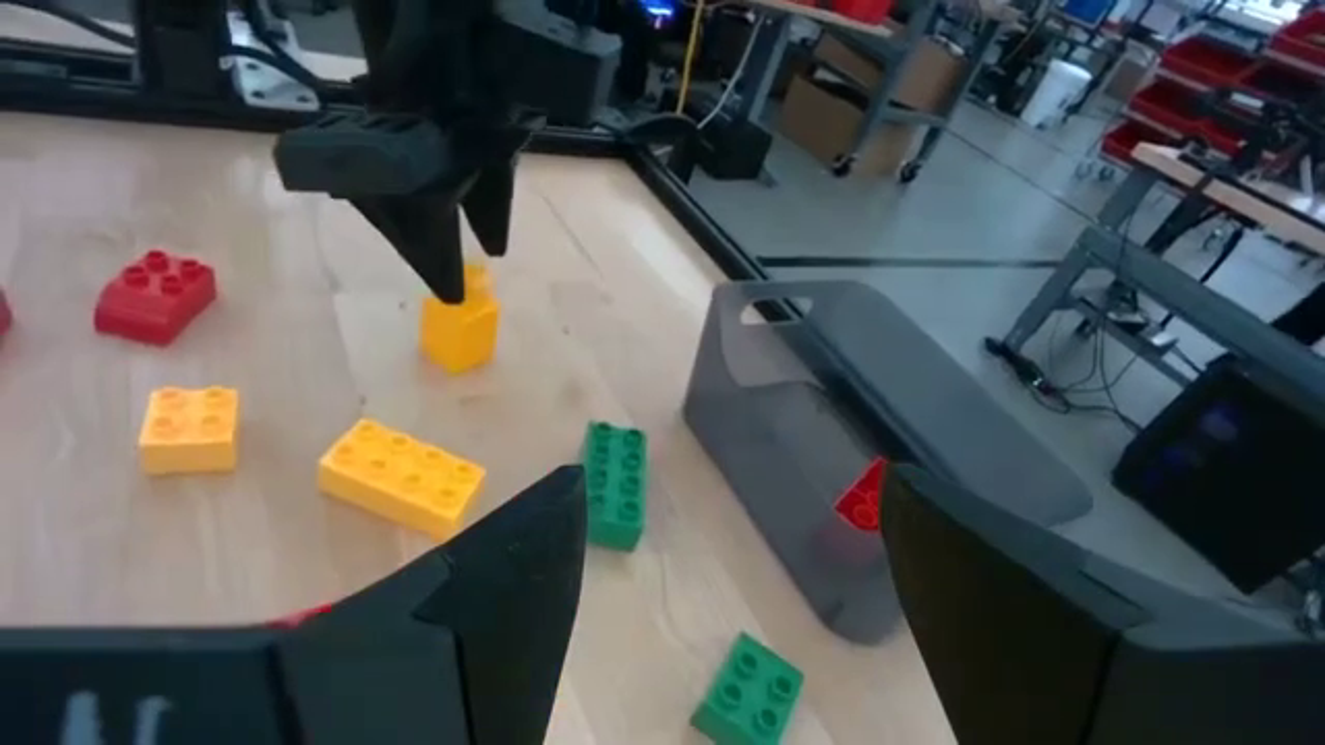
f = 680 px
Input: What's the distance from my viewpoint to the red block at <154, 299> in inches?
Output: ~12.4 inches.
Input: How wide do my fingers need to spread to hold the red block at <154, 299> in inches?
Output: ~1.9 inches.
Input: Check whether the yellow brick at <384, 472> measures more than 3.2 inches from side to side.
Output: No.
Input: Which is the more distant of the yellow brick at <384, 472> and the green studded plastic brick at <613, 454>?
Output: The green studded plastic brick.
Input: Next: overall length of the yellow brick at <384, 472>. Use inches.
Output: ~2.5 inches.
